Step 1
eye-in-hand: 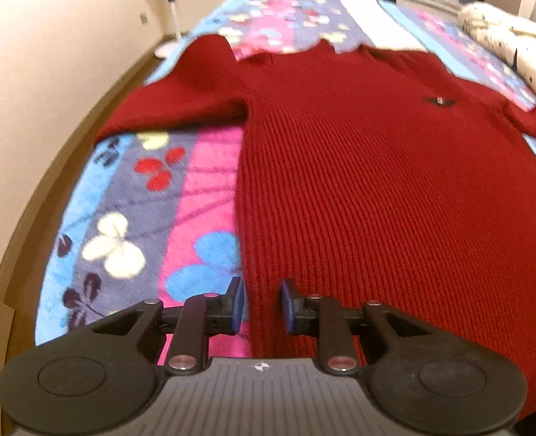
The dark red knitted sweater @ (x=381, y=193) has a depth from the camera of 21 cm.
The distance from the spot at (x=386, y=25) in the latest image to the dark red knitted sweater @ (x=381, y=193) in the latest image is 76 cm.
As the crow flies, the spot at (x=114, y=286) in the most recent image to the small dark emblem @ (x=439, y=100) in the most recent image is 45 cm.
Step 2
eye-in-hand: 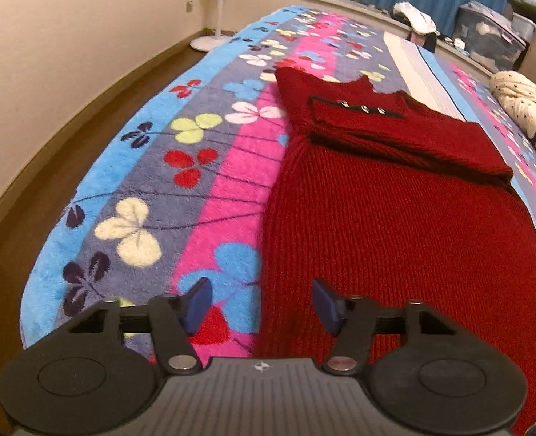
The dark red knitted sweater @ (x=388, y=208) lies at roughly 28 cm from the camera.
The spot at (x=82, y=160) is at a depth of 91 cm.
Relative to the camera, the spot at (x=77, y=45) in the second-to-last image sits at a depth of 90 cm.
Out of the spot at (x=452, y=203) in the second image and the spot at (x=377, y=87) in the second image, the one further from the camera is the spot at (x=377, y=87) in the second image.
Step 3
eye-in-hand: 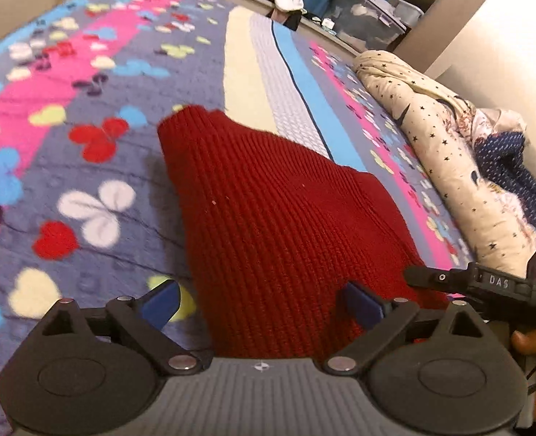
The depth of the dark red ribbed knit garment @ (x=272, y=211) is 16 cm.
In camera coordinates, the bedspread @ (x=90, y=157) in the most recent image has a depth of 21 cm.
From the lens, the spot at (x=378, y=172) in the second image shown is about 31 cm away.
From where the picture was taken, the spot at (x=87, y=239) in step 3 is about 17 cm away.
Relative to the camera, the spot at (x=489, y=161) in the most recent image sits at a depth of 88 cm.
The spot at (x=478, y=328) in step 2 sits 20 cm from the camera.
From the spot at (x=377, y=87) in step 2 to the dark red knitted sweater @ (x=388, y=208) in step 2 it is 40 cm.
